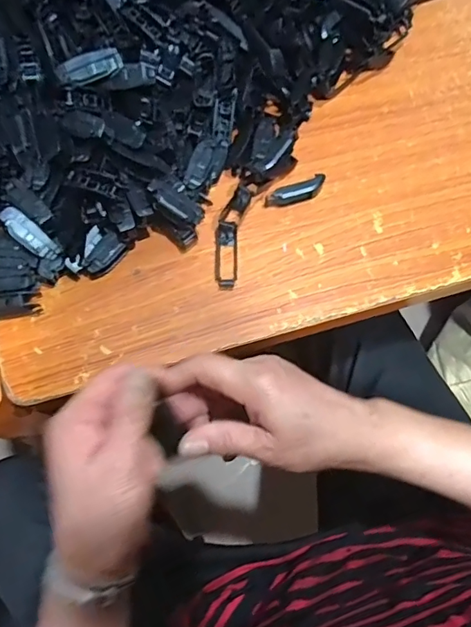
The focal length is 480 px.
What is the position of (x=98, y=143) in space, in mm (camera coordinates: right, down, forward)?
(-108, -132, 395)

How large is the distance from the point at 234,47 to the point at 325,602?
18.11 inches

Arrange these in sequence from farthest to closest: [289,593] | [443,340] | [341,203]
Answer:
1. [443,340]
2. [341,203]
3. [289,593]

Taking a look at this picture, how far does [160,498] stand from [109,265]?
577 millimetres

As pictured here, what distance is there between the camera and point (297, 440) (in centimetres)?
28.8

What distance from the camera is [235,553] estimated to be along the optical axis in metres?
0.436

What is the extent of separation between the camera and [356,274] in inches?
16.05

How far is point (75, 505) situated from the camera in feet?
0.835

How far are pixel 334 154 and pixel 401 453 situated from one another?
0.928 ft

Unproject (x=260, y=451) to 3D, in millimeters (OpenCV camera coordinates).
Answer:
(16, 87, 290)

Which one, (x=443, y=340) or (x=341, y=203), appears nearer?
(x=341, y=203)

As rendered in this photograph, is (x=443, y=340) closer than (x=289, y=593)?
No

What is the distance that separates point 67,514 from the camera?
0.833 ft

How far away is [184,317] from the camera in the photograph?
0.392m

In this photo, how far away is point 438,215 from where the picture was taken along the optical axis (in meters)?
0.430

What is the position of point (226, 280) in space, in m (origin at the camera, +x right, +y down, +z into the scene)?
(-0.007, -0.026, 0.403)

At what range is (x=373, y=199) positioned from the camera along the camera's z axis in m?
0.435

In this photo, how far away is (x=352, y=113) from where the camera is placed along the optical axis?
0.464 m

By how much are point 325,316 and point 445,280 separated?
108 mm

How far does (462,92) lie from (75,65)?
35.0 centimetres

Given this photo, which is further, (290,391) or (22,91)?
(22,91)

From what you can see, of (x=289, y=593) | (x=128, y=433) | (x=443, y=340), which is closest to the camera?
(x=128, y=433)

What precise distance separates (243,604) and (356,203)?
37.1 cm
